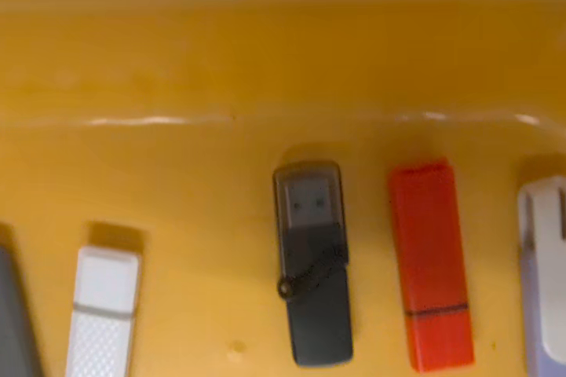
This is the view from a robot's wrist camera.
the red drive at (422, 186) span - 0.05 m
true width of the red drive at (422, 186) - 0.02 m
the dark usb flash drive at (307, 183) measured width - 0.02 m
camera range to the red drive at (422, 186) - 0.15 m
